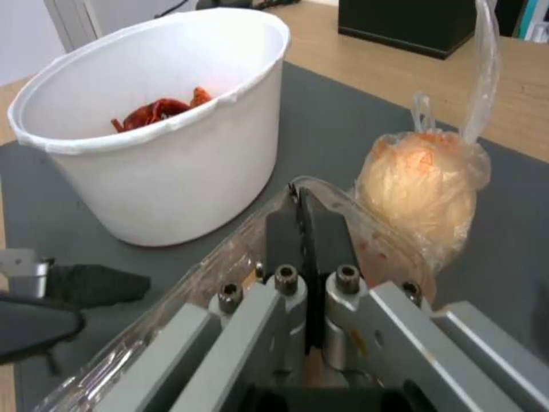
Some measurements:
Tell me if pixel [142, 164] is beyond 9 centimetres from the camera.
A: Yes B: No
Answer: A: Yes
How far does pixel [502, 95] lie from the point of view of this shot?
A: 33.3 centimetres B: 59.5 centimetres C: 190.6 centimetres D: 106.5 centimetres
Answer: A: 33.3 centimetres
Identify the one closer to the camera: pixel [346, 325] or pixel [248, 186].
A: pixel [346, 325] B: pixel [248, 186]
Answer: A: pixel [346, 325]
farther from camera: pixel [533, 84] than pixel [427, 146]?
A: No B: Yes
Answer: B: Yes
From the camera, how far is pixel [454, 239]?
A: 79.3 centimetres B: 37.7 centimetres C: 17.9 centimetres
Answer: C: 17.9 centimetres
